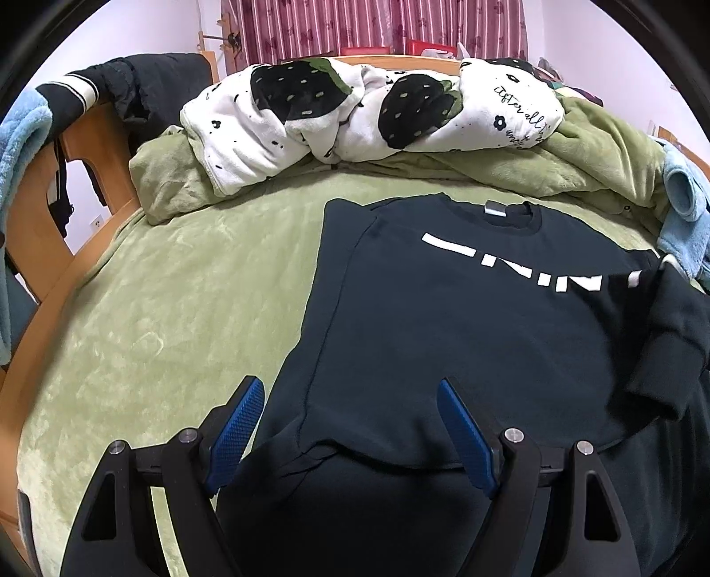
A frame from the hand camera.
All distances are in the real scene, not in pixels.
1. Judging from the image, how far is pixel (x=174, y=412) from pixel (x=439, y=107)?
Close to 51.3 cm.
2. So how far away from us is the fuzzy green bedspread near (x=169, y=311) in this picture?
25.8 cm.
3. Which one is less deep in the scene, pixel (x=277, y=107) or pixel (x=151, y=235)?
Pixel (x=277, y=107), I think.
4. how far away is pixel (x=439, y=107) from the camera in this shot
Approximately 32.5 cm.
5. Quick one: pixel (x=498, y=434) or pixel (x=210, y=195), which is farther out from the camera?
Pixel (x=210, y=195) is the farther one.
